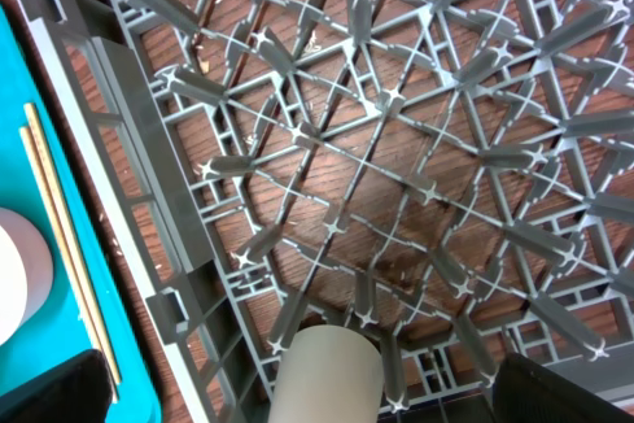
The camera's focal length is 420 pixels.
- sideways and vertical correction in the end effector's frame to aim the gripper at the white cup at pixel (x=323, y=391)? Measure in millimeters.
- Right 13 millimeters and down 122 millimeters.
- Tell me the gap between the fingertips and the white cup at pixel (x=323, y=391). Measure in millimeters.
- 166 millimeters.
